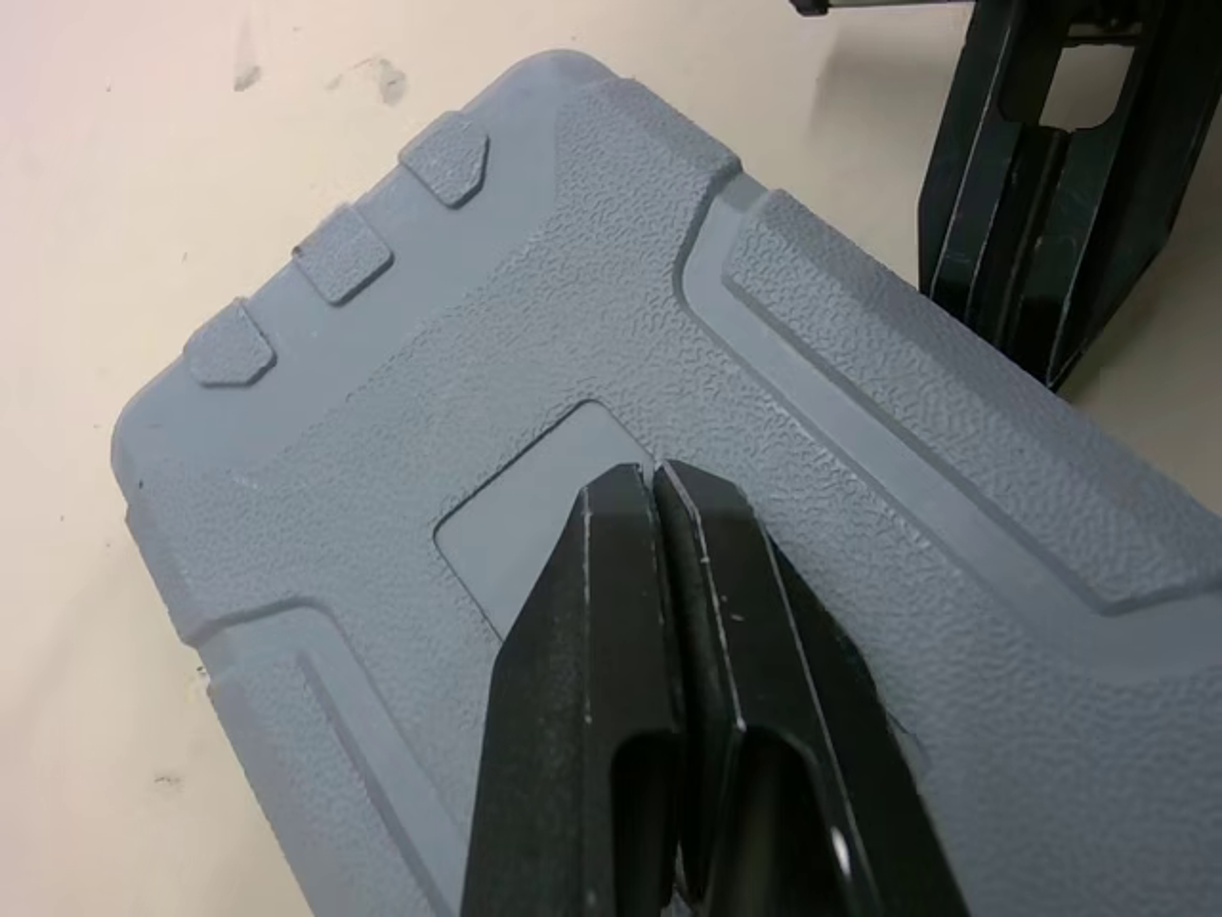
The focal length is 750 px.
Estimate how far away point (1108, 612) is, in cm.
8.0
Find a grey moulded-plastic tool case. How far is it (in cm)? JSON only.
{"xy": [566, 295], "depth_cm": 11.1}
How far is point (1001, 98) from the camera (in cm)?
11.7
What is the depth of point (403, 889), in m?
0.088
